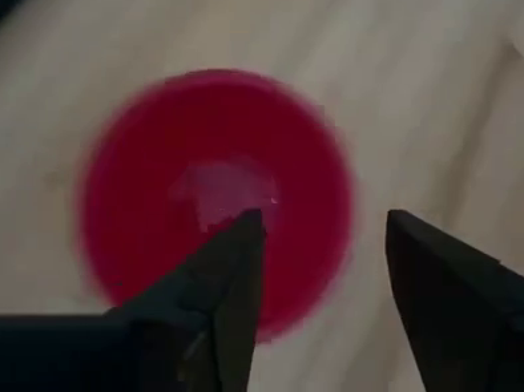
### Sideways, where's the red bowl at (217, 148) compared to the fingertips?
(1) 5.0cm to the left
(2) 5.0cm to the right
1

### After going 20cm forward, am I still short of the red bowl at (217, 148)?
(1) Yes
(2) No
2

